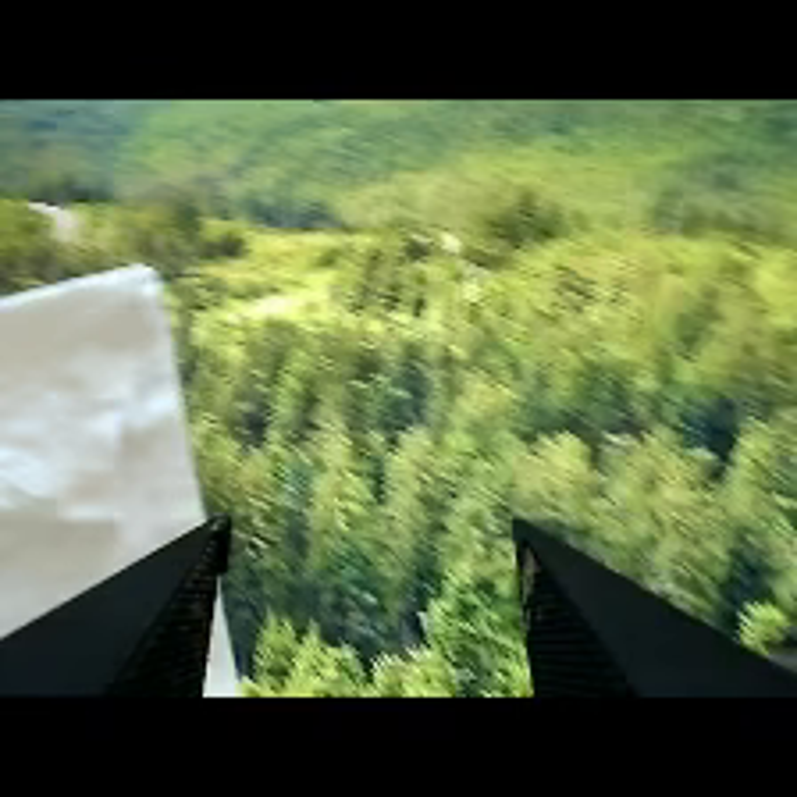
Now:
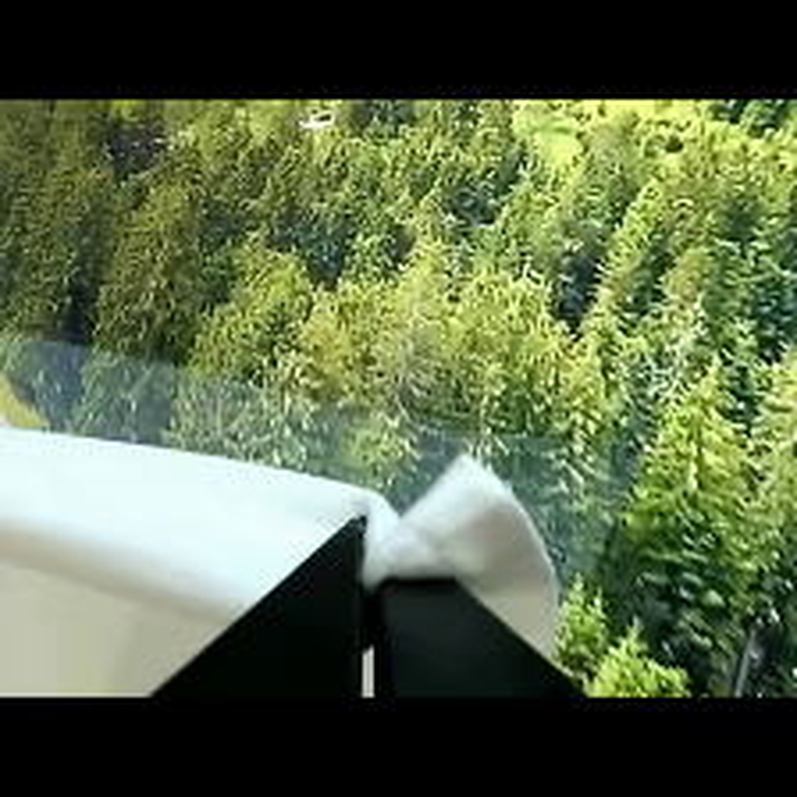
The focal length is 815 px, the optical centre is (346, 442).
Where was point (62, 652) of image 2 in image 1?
out of view
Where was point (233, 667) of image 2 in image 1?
on the gripper
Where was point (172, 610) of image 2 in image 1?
out of view
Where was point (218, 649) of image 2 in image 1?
on the gripper
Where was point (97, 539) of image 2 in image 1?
out of view
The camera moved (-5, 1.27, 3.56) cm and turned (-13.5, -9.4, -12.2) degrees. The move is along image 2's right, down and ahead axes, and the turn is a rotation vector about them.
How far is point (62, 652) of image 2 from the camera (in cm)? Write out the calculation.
Match in image 1: out of view, so can't triangulate
Depth by eye ≈ 34.2 cm
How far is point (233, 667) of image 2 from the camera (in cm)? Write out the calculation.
Match in image 1: it moves with the camera, so can't triangulate
Depth by eye ≈ 13.0 cm
